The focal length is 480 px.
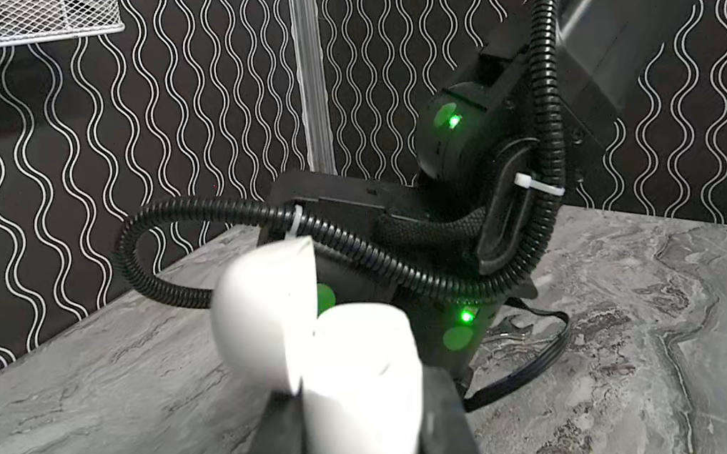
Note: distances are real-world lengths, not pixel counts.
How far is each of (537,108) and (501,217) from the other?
0.046 meters

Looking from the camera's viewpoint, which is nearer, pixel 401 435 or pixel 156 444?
pixel 401 435

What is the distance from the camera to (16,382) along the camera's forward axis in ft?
1.687

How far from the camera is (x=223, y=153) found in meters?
0.789

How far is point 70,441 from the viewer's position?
44.4cm

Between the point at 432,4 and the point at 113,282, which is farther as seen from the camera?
the point at 432,4

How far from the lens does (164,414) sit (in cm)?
45.9

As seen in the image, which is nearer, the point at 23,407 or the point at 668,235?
the point at 23,407

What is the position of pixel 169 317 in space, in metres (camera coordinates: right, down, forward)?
(-0.223, 0.090, 0.586)

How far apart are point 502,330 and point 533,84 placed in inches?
13.56

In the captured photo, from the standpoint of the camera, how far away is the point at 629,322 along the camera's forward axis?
1.611ft

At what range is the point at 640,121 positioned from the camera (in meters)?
0.661

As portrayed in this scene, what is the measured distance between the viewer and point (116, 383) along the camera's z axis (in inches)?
19.64

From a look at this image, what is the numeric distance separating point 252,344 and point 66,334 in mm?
586

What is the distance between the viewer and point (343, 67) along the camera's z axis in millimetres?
896

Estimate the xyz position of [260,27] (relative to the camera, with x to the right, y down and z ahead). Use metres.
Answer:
(-0.185, -0.334, 0.811)

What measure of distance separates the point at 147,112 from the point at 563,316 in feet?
1.901

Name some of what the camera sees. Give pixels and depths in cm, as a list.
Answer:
- white open-lidded charging case (349, 416): 8.1 cm
